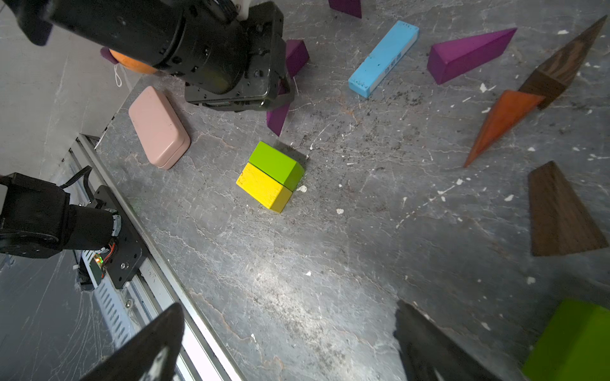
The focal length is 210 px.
| pre-approach end effector alignment for the green brick located at column 275, row 163 (meters; use signs: + is left and down) | 0.023, -0.004 |
| the yellow brick located at column 263, row 187 left or right of hand | left |
| remaining gripper advance to the green brick located at column 275, row 163 (meters) | 0.171 |
| the yellow brick located at column 263, row 187 depth from viewpoint (meters) | 0.245 |
